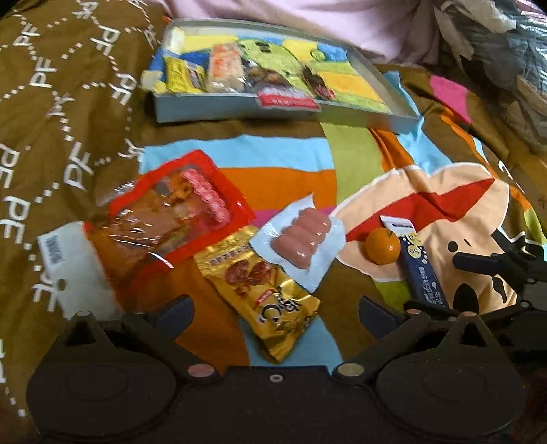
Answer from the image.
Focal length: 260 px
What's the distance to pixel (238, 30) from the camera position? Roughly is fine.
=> I'd say 33 centimetres.
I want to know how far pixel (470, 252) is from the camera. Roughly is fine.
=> About 23 centimetres.
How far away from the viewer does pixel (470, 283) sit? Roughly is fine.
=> 21 centimetres, roughly.
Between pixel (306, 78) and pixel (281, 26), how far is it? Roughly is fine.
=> About 16 centimetres.
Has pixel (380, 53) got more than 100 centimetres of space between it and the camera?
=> no
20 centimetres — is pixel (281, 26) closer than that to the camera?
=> no
